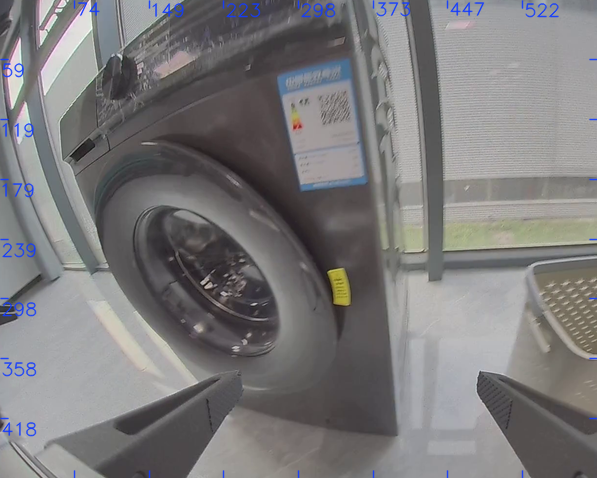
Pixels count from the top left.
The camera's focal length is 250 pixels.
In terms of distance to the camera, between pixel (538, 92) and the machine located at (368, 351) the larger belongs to pixel (538, 92).
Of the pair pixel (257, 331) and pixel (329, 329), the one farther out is pixel (257, 331).
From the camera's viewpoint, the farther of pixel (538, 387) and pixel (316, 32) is pixel (538, 387).
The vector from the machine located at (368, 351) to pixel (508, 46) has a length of 99 cm.
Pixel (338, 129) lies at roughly 21 cm from the camera.
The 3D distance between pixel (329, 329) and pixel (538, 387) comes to 41 cm.
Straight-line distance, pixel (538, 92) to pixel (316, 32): 93 cm.
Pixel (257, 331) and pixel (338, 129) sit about 41 cm from each other.
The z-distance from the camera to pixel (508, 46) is 51 cm.
